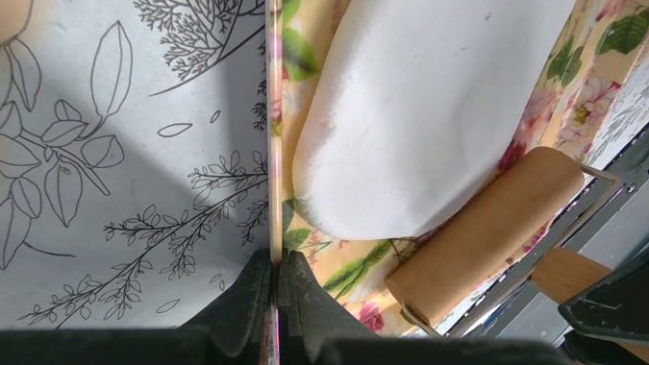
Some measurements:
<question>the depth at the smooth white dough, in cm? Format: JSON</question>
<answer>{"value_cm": 12.3}</answer>
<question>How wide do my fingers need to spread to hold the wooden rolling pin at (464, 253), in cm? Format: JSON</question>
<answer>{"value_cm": 3.1}</answer>
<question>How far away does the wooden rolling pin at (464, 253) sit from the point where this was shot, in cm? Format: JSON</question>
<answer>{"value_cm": 19.6}</answer>
